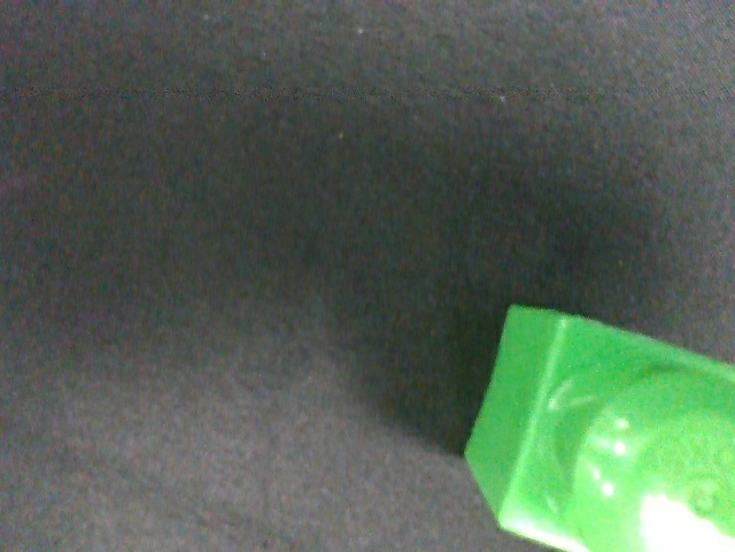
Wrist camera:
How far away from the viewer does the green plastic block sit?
8.2 centimeters
